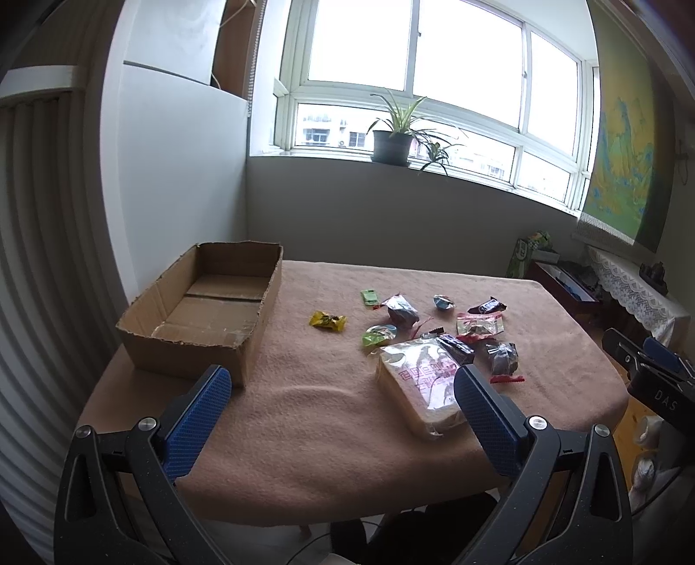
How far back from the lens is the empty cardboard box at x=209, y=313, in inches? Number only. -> 14.0
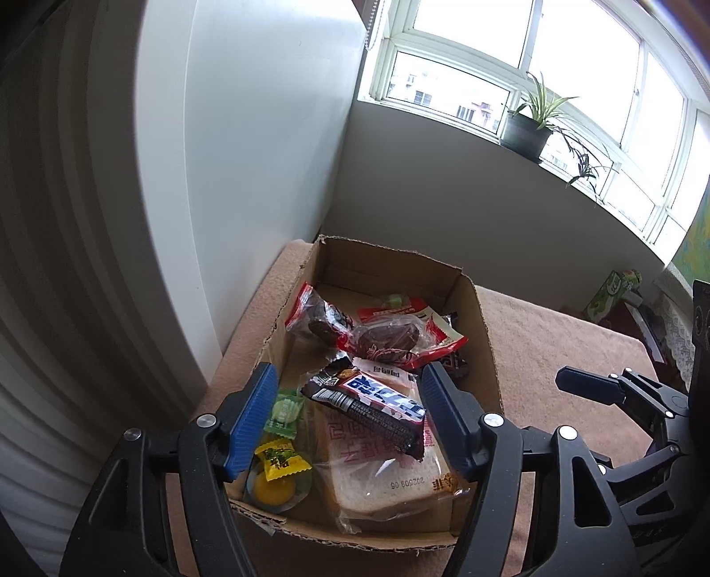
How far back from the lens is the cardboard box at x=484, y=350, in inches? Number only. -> 8.2
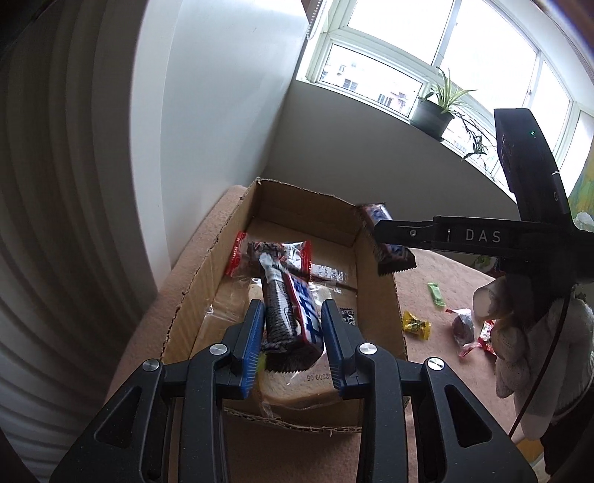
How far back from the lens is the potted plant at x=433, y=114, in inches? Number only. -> 22.3
